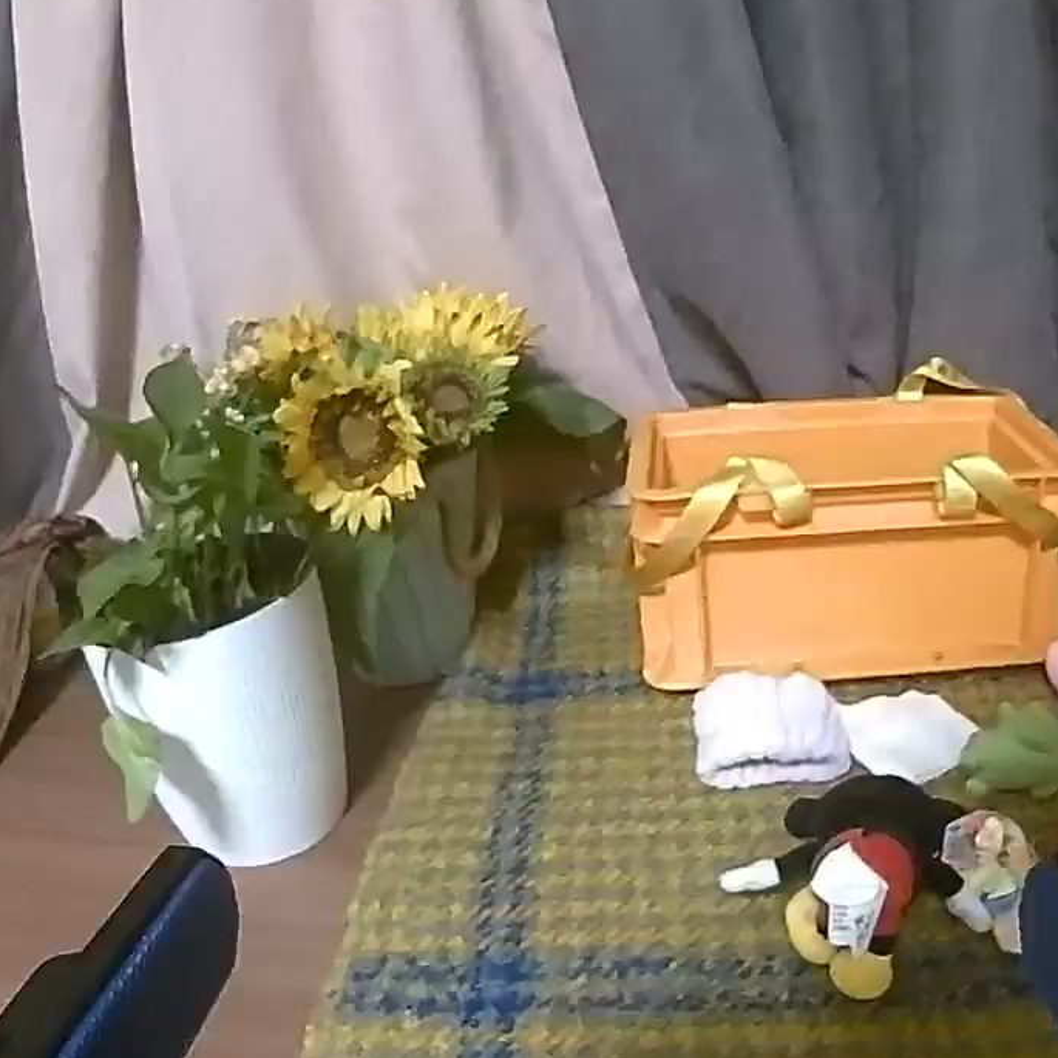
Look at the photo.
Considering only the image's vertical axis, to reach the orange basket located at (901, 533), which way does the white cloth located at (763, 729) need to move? Up
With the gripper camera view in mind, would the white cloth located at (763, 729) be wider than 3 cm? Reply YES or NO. YES
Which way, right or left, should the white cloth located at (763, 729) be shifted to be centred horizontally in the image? Left
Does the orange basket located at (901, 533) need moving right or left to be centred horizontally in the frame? Left
